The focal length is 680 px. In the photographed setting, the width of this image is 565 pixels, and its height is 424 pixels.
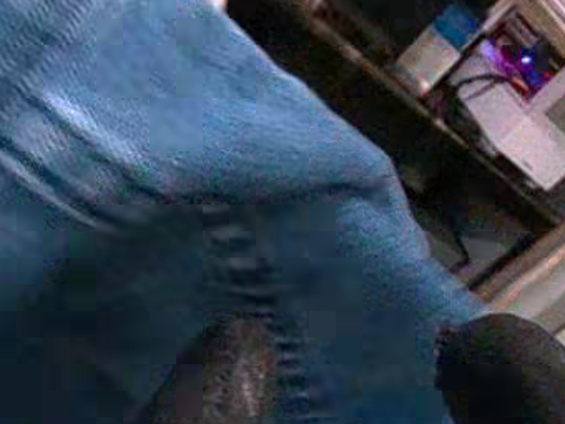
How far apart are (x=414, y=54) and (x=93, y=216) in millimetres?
1196

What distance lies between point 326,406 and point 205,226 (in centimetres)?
4.5

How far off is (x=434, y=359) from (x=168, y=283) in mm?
54

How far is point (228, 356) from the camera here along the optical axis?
8.5cm

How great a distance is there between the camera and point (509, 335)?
87mm

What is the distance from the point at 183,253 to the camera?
133 millimetres

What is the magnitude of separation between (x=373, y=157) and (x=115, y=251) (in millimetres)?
53

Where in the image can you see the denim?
(27,187)

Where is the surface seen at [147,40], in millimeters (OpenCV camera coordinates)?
(-25, -31, 129)

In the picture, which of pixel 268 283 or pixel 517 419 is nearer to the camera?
pixel 517 419

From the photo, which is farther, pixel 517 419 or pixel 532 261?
pixel 532 261

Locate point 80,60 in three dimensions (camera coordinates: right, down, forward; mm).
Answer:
(-35, -26, 122)

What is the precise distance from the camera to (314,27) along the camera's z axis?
1.083 m

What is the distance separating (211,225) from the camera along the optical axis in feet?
0.429

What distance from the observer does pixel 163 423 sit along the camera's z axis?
0.071 m

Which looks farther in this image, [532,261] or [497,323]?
[532,261]

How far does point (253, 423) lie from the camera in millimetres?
77

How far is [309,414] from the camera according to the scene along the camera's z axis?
13.8 centimetres
